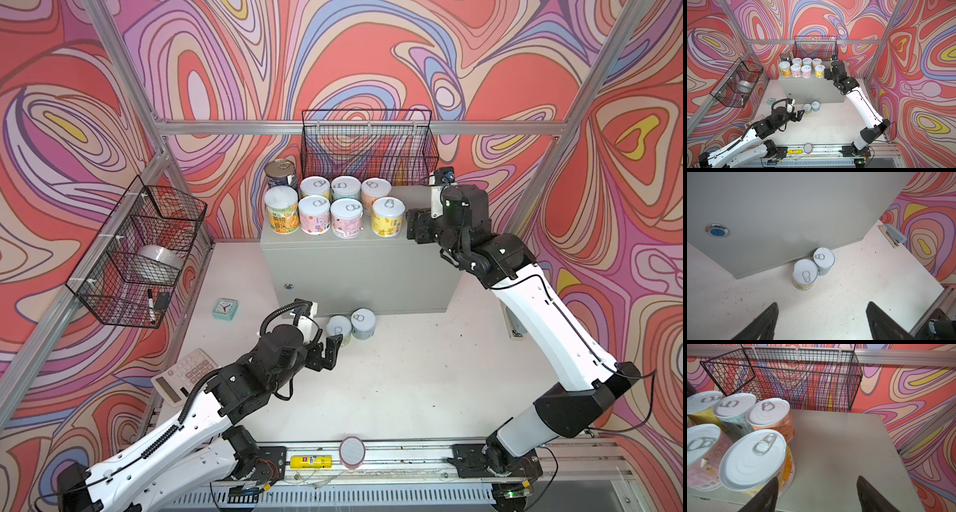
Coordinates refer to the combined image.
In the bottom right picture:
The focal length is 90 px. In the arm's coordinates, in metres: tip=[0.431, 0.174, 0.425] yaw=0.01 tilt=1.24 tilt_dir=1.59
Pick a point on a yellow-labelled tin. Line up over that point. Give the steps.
Yellow-labelled tin: at (752, 460)
Going straight down, the gripper lands at: (815, 495)
Error right in the picture ≈ -0.074 m
Error up in the picture ≈ 0.024 m
Picture right, in the arm's axes = (cos(yaw), sin(yaw)) = (cos(0.01), sin(0.01)) = (1.000, 0.010)
Picture up, in the arm's axes = (-sin(yaw), cos(yaw)) = (-0.010, 1.000)
Move = error right * picture right + error up * picture up = -0.074 * (1.000, 0.010) + 0.024 * (-0.010, 1.000) = (-0.074, 0.023) m
New position = tip + move = (0.431, 0.174) + (-0.074, 0.023) = (0.357, 0.197) m
Distance to move = sqrt((-0.074)^2 + 0.023^2) = 0.077 m
Lined up to begin with (within 0.02 m)? 0.077 >= 0.02, so no
